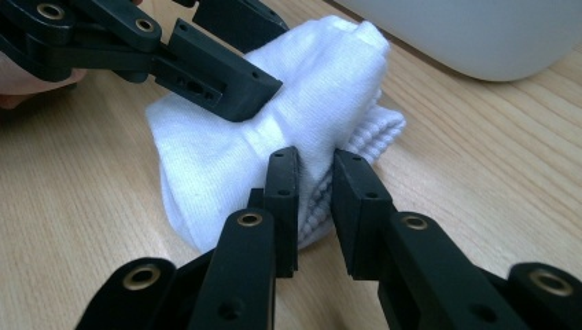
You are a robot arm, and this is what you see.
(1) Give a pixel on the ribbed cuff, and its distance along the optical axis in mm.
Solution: <380, 131>, 113 millimetres
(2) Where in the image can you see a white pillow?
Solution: Not in the image
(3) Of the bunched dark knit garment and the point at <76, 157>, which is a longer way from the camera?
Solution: No bunched dark knit garment in view
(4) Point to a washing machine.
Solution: Washing machine not found
